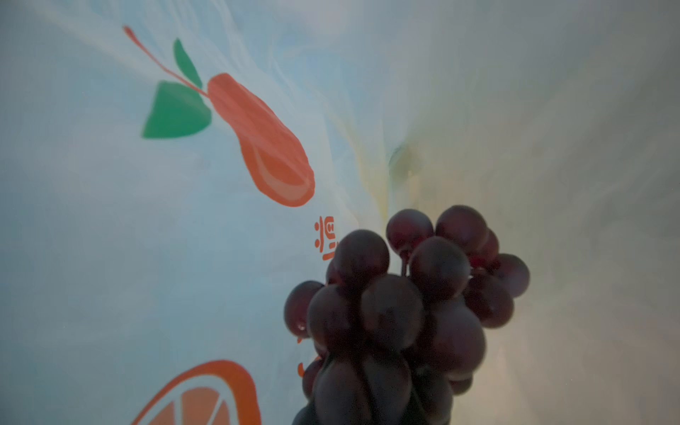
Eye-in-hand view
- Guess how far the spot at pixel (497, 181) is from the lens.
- 19.3 cm
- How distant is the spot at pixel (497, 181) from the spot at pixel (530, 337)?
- 11.9 cm
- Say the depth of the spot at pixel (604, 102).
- 13.0 cm
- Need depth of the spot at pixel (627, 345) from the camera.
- 13.6 cm
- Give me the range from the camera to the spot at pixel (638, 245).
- 12.6 cm
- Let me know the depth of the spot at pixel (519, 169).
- 17.7 cm
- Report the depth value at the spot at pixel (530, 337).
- 18.9 cm
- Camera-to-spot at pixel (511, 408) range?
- 21.4 cm
